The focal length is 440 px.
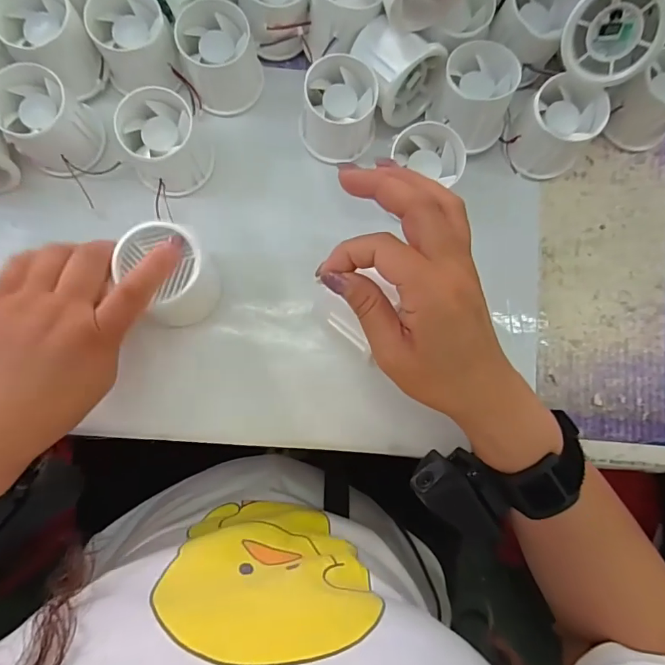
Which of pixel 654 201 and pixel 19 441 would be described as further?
pixel 654 201

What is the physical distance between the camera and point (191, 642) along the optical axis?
184 mm

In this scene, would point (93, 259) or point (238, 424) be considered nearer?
point (93, 259)

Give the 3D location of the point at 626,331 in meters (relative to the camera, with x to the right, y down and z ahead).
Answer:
(0.227, -0.001, 0.341)

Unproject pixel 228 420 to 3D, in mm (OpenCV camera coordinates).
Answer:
(-75, 63, 318)

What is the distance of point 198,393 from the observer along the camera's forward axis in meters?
0.319

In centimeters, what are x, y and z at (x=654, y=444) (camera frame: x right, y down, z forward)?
(24.5, 8.5, 33.5)

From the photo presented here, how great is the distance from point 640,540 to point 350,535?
7.47 inches

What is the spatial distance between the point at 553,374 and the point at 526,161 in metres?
0.164

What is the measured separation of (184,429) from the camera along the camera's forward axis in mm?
314

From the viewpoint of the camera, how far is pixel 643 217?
348 mm

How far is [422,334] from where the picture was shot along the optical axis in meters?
0.221

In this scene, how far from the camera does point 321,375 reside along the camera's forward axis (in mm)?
326

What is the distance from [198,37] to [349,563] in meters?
0.368

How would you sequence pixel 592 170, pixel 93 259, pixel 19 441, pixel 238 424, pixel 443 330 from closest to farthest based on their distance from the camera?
pixel 443 330, pixel 19 441, pixel 93 259, pixel 238 424, pixel 592 170

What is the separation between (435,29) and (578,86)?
0.349 ft

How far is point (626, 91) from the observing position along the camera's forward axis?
1.073ft

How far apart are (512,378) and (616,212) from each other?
207mm

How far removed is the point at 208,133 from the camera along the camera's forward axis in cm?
33.8

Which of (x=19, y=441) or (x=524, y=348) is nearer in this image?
(x=19, y=441)

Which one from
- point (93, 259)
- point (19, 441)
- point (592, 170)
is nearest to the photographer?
point (19, 441)

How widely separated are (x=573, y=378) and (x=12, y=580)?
1.561 feet

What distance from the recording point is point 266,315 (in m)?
0.331
